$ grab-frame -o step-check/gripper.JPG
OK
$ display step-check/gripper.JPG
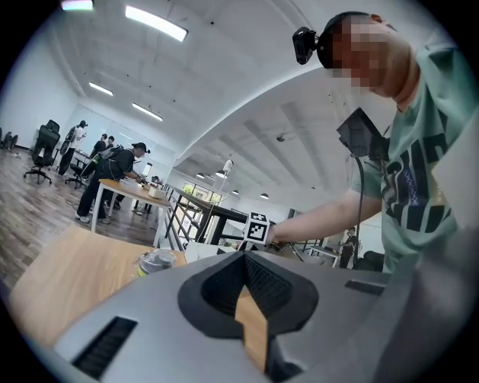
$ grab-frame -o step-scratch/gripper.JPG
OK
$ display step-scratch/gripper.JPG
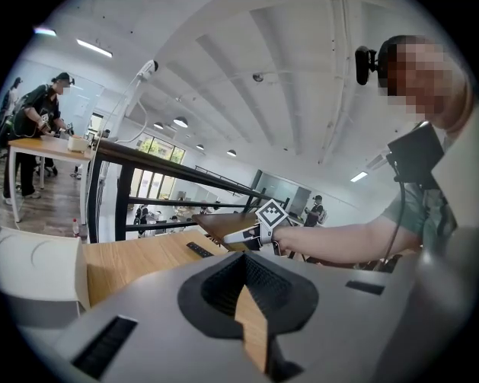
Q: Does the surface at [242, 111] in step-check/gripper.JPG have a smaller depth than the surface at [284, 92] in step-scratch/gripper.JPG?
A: yes
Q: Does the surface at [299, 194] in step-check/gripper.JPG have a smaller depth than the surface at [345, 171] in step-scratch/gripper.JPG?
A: no
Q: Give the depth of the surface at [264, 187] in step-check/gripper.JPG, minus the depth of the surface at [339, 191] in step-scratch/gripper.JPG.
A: 391 centimetres
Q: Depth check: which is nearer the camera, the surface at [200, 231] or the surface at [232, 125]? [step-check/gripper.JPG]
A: the surface at [200, 231]
